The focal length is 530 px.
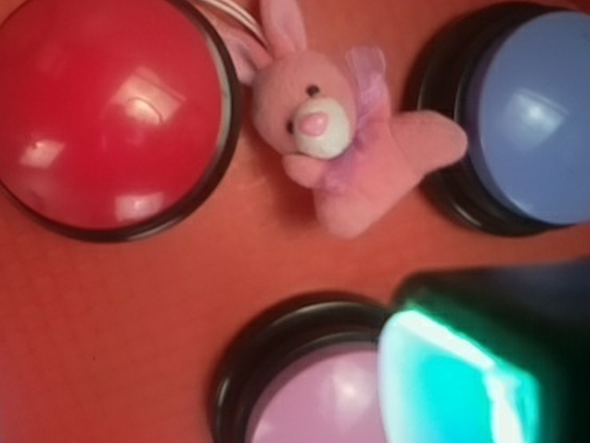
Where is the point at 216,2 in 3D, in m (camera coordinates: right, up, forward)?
(-0.025, 0.074, 0.171)

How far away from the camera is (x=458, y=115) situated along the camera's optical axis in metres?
0.18

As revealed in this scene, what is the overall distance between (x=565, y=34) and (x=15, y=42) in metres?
0.18

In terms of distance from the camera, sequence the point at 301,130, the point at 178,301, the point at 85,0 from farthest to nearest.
the point at 178,301
the point at 301,130
the point at 85,0

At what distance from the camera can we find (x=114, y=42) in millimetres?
135

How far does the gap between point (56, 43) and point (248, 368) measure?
12.3 centimetres

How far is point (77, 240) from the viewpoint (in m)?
0.16

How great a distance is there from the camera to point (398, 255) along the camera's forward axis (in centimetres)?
21.4

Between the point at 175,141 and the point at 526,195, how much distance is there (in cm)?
11.8

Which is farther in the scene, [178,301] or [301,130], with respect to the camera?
[178,301]

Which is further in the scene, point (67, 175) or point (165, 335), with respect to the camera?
point (165, 335)

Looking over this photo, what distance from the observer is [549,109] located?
184 millimetres

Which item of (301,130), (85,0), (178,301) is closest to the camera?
(85,0)

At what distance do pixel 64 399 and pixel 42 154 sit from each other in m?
0.10

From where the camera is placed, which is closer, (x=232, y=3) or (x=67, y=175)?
(x=67, y=175)

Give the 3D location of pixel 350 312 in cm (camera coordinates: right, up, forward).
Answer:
(2.0, -3.2, 19.5)

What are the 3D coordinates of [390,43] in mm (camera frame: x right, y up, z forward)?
(36, 66, 200)

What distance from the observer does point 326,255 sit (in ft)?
0.67

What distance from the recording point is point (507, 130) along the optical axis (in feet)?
0.59

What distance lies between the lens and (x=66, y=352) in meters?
0.18

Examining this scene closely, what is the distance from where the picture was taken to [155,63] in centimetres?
13.9

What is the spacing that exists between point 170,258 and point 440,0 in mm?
140

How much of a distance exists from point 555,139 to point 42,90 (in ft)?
0.54
